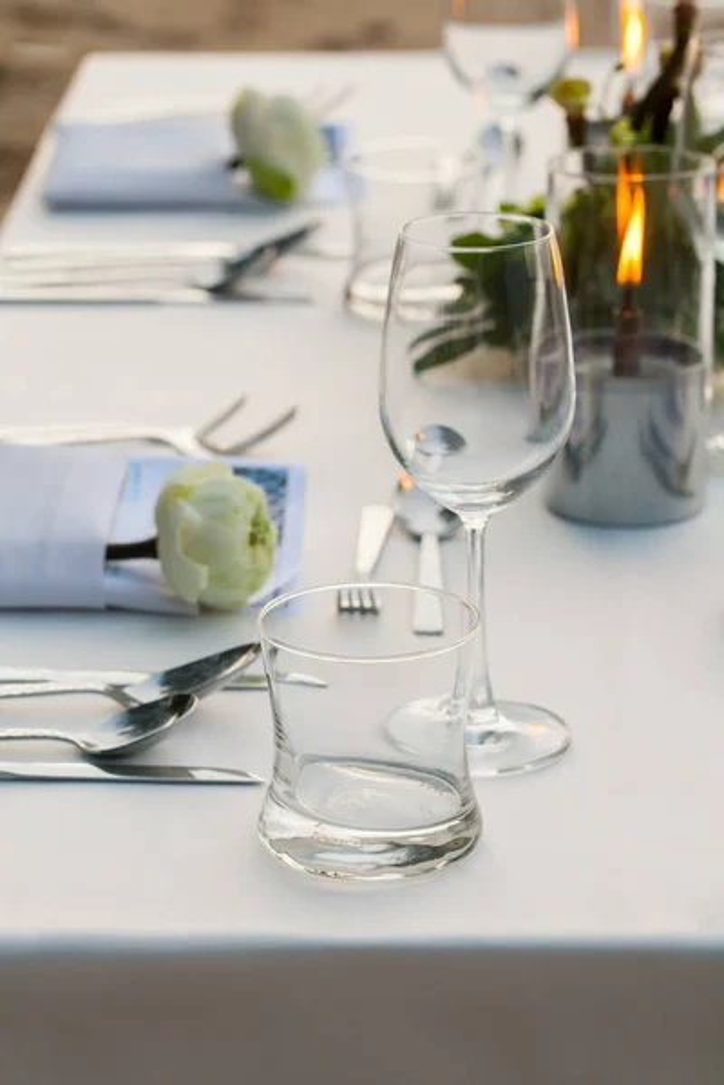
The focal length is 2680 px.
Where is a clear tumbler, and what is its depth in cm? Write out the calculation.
Pixel: (353, 729)
Opposite edges: (371, 584), (375, 877)
Size in the image = sqrt((375 - 371)^2 + (877 - 584)^2) = 293 px
Actual size: about 10.5 cm
Depth = focal length * actual size / size in the image = 2680 * 10.5 / 293 = 96.0 cm
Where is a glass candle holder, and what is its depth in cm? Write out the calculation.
Pixel: (638, 331)
Opposite edges: (634, 523), (638, 147)
Size in the image = sqrt((638 - 634)^2 + (523 - 147)^2) = 376 px
Actual size: about 17.4 cm
Depth = focal length * actual size / size in the image = 2680 * 17.4 / 376 = 124.0 cm
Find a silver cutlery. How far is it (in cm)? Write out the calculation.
Pixel: (429, 556)
Opposite edges: (406, 474), (433, 635)
Size in the image = sqrt((433 - 406)^2 + (635 - 474)^2) = 163 px
Actual size: about 7.5 cm
Depth = focal length * actual size / size in the image = 2680 * 7.5 / 163 = 123.3 cm
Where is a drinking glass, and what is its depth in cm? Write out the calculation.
Pixel: (478, 413)
Opposite edges: (473, 217), (500, 771)
Size in the image = sqrt((500 - 473)^2 + (771 - 217)^2) = 555 px
Actual size: about 21.2 cm
Depth = focal length * actual size / size in the image = 2680 * 21.2 / 555 = 102.4 cm
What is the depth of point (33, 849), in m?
0.981
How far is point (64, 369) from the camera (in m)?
1.489
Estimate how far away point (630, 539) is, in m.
1.230
